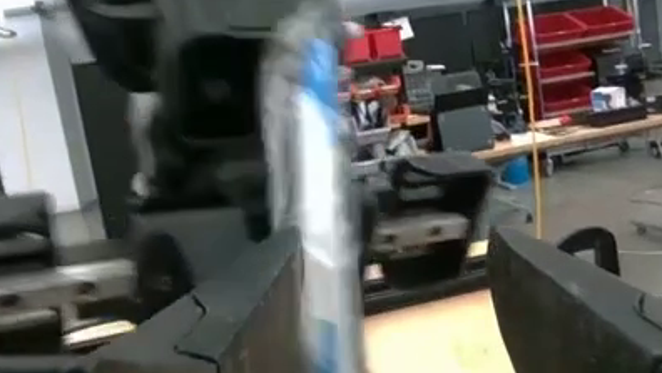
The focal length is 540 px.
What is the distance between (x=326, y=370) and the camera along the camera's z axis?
0.12 metres

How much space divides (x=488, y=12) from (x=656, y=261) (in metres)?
3.03

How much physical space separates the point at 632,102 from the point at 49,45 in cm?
490.3

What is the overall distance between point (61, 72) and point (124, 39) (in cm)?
555.1

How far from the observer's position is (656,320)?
0.218 ft

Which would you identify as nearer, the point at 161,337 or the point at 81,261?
the point at 161,337

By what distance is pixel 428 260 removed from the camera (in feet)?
0.74

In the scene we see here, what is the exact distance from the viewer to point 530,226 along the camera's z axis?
3.52 m

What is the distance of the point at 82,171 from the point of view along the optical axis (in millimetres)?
5097

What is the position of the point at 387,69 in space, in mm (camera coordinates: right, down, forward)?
(241, -503, 2291)

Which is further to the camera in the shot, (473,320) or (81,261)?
(473,320)

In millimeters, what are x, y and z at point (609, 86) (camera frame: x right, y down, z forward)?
(1414, -509, 2681)

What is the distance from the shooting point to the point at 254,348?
72 mm

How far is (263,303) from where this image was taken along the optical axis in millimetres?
75

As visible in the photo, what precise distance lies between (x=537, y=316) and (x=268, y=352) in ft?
0.14

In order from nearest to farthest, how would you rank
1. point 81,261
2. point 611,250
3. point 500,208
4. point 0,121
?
point 81,261
point 611,250
point 500,208
point 0,121

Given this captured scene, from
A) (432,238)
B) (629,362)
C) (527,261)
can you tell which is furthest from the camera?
(432,238)

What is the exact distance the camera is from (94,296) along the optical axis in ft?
0.54

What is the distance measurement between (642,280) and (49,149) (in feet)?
16.12

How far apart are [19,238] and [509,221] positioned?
3709mm

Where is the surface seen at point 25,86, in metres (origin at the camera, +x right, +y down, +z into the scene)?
(-2.869, -0.945, 5.046)

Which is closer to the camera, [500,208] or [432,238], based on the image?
[432,238]

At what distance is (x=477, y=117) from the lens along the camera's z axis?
89.27 inches
